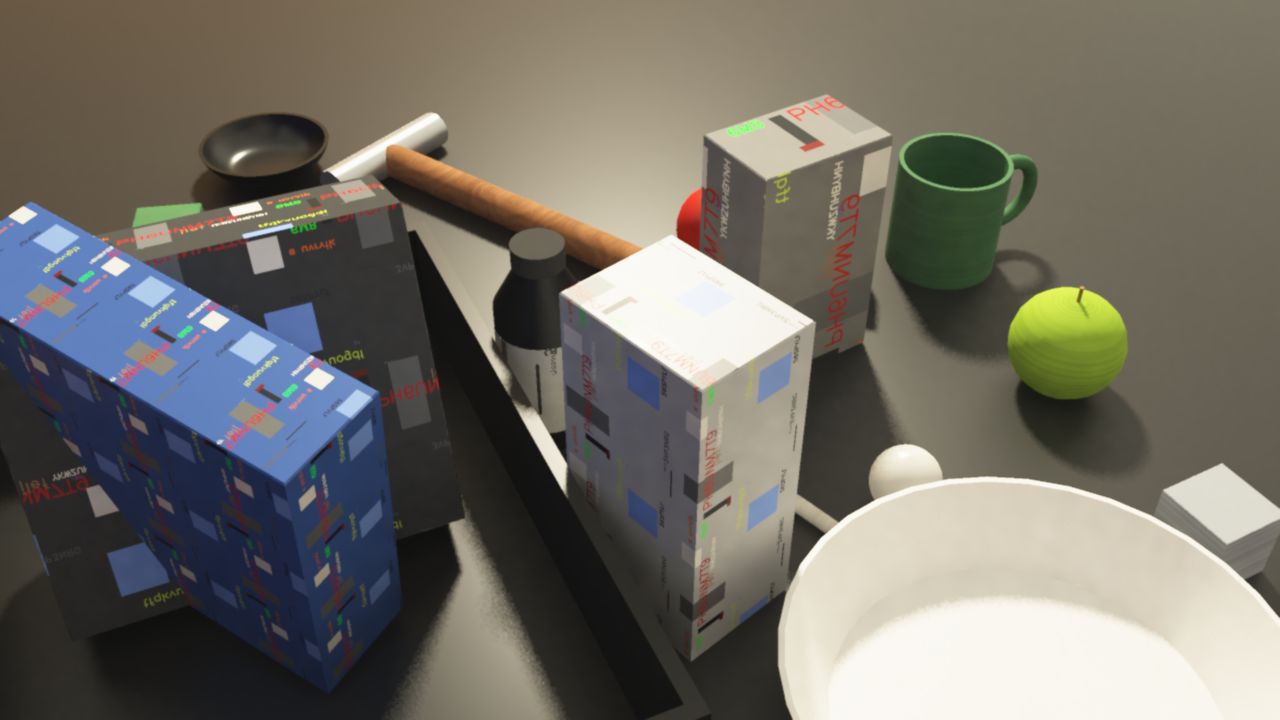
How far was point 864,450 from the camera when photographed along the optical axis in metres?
0.753

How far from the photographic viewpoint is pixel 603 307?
56.6 centimetres

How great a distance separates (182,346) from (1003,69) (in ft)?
2.699

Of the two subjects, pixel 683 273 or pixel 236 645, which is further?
pixel 236 645

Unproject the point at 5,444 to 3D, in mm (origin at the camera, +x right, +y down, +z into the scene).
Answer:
(-285, 38, 575)

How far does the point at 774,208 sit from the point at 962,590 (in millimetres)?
228

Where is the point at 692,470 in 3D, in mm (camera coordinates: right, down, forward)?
(23, 48, 555)

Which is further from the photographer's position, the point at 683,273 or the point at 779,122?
the point at 779,122

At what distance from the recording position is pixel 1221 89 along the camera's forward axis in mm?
1099

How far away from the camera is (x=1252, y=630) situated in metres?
0.607

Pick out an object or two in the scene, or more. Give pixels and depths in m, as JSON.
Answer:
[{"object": "box", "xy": [210, 443], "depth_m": 0.501}, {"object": "block", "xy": [1223, 518], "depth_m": 0.653}]

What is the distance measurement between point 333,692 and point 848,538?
0.866 ft

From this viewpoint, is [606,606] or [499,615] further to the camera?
[499,615]

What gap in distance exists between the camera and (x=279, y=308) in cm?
60.4

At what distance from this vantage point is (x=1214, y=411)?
78.0cm

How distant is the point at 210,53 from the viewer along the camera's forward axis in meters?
1.149

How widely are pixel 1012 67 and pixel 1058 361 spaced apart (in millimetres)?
467

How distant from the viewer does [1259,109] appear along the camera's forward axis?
1.072 m
